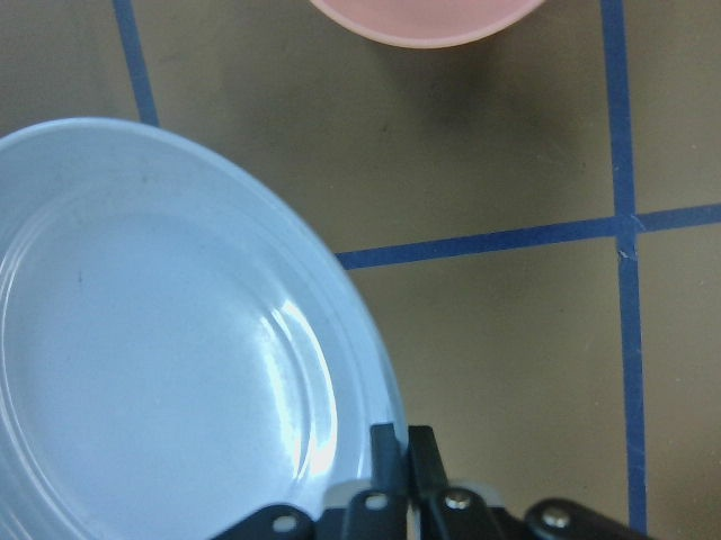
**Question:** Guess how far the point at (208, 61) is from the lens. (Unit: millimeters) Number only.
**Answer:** 269

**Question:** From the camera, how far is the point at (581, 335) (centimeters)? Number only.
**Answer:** 27.9

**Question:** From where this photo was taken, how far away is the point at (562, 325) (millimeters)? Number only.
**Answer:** 279

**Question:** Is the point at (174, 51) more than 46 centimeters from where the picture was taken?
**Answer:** No.

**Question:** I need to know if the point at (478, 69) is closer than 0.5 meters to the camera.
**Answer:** Yes.

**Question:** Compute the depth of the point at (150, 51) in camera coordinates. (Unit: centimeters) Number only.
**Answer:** 27.1

